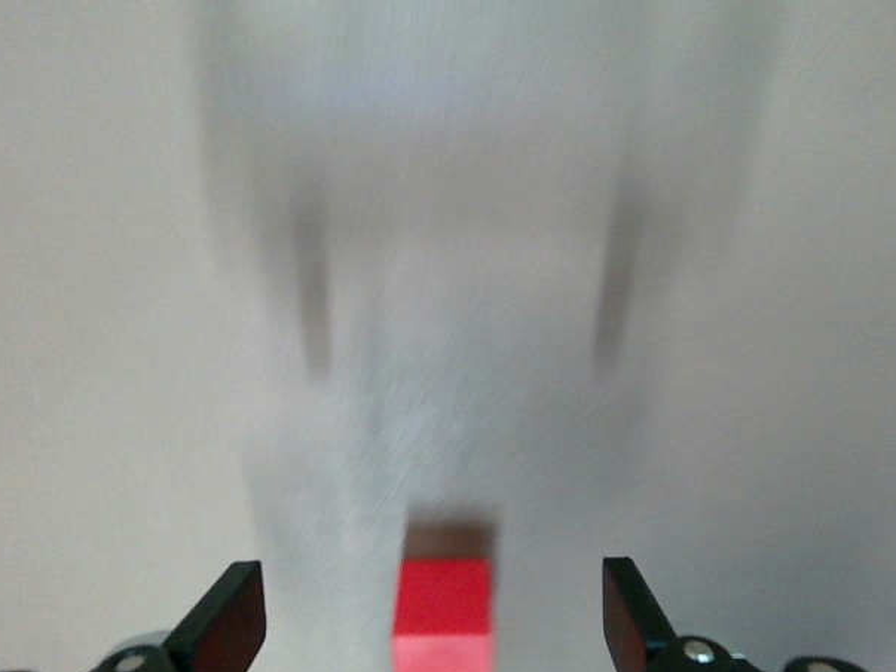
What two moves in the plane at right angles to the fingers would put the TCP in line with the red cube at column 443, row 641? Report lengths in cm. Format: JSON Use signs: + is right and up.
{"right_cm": 0.2, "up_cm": -3.2}
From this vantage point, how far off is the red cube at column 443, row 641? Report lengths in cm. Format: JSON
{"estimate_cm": 18.2}
